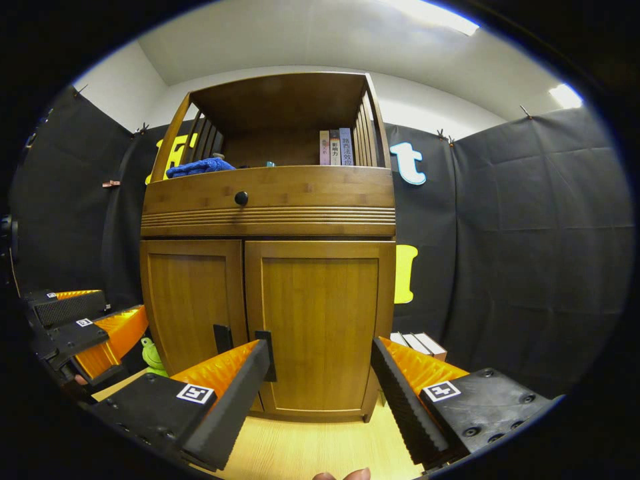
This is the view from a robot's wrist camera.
1. what is distance of pixel x=301, y=318 to the camera
About 37.2 cm from the camera.
2. what is distance of pixel x=392, y=114 to the camera
About 109.8 cm from the camera.
3. what is distance of pixel x=428, y=229 to the camera
About 99.5 cm from the camera.
